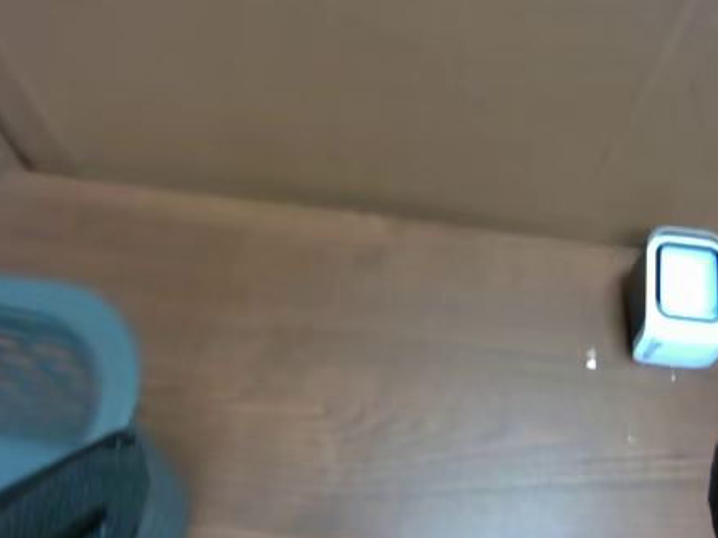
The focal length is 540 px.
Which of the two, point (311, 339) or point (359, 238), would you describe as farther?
point (359, 238)

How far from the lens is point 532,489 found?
0.494 m

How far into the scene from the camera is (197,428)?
1.782 feet

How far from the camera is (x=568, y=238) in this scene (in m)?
0.655

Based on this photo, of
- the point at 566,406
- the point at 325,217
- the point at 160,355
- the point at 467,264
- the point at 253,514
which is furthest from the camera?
the point at 325,217

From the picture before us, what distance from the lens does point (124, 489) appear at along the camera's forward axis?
9.2cm

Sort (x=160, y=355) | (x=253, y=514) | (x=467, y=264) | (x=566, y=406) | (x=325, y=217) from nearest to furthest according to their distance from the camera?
(x=253, y=514) → (x=566, y=406) → (x=160, y=355) → (x=467, y=264) → (x=325, y=217)

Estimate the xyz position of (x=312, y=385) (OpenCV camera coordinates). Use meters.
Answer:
(-0.046, 0.120, 0.563)

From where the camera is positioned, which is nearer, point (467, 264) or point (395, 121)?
point (395, 121)

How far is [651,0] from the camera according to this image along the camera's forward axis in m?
0.402

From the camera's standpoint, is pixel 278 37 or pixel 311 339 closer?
pixel 278 37

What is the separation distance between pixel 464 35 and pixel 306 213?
304 mm

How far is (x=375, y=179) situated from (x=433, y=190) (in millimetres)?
71

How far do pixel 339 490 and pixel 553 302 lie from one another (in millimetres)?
314

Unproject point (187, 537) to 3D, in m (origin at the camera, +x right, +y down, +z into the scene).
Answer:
(-0.150, 0.237, 0.489)

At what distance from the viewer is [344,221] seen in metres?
0.679

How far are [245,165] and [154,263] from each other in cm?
15.6

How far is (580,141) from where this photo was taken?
1.745ft

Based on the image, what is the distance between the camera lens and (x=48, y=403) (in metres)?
0.407

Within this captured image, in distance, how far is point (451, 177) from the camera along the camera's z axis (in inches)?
24.31

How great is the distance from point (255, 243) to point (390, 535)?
1.187 feet

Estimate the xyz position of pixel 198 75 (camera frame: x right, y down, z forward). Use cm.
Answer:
(-16.3, -20.0, 57.7)

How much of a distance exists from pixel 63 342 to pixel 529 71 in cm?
42.4
